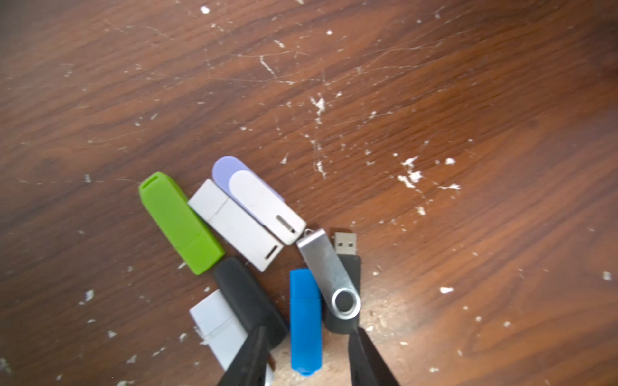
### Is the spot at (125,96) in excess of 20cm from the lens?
nope

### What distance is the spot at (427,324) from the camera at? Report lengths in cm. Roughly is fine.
13cm

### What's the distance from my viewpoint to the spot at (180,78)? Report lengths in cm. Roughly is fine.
13cm

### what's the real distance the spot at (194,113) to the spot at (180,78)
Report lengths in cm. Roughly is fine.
2cm

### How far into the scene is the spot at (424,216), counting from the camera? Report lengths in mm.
132mm

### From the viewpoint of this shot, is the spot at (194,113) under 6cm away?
nope

